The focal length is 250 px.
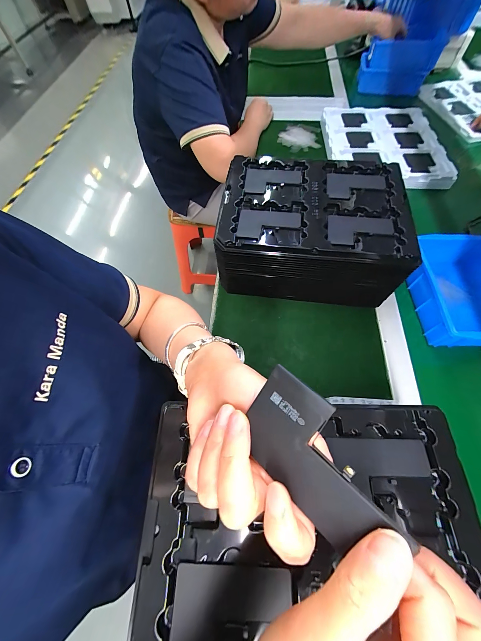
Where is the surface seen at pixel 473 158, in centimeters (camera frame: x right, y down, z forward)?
(70.4, -48.7, 74.2)

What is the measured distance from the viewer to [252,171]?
0.438 metres

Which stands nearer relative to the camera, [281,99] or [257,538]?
[257,538]

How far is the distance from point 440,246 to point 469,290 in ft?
0.316

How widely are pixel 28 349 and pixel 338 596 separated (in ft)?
0.780

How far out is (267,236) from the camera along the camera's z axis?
1.179 ft

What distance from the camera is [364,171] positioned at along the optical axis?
42.2cm

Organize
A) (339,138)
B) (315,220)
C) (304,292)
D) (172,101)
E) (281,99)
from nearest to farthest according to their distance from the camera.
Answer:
1. (315,220)
2. (304,292)
3. (172,101)
4. (339,138)
5. (281,99)

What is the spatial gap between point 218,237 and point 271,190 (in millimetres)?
135

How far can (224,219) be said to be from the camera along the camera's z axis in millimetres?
370

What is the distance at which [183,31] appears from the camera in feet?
1.518

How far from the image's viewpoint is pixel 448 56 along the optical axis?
82.5cm

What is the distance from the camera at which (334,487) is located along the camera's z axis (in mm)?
127

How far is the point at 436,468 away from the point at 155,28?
88.3 cm

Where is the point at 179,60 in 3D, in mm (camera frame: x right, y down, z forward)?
(-122, -516, 488)

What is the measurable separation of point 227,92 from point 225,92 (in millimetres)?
11

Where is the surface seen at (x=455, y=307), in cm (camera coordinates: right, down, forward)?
(39.8, -2.3, 45.5)

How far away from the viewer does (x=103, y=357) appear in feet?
0.790

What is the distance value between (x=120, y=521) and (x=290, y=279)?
0.374 metres

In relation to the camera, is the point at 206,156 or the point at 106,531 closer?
the point at 106,531

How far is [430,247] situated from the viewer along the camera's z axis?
1.513 feet

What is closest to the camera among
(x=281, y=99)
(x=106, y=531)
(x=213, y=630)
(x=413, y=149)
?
(x=213, y=630)

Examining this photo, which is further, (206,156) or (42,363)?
(206,156)
